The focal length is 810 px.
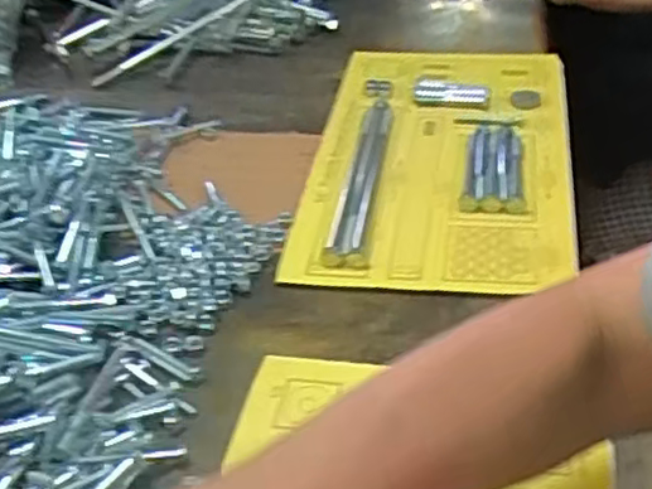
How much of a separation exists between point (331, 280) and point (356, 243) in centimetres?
3.7

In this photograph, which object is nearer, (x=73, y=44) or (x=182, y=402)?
(x=182, y=402)

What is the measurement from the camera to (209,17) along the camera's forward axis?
86.1 cm

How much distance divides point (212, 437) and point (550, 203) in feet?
1.037

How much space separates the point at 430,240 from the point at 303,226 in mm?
98

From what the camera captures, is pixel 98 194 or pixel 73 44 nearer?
pixel 98 194

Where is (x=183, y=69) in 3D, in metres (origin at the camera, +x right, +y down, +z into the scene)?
(-0.143, -0.176, 0.830)

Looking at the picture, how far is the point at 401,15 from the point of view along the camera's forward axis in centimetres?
95.6

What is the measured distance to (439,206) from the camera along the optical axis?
0.637m

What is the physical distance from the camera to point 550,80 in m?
0.779

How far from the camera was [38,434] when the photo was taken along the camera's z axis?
0.469m

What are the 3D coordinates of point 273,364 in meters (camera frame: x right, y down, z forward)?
(-0.033, 0.076, 0.517)

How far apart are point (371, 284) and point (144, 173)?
22.5cm

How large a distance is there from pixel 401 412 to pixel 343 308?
9.84 inches

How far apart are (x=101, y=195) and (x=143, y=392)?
0.183 m

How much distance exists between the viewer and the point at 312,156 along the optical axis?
69.8cm

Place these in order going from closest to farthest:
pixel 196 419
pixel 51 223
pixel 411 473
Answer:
1. pixel 411 473
2. pixel 196 419
3. pixel 51 223

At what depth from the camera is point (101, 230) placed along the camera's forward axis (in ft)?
2.030

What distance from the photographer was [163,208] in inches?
25.69

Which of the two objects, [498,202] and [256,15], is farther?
[256,15]

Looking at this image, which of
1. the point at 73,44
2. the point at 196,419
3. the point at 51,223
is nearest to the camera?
the point at 196,419

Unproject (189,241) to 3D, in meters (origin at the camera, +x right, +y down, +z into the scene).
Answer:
(-0.100, -0.002, 0.604)

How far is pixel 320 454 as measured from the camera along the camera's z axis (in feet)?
1.034
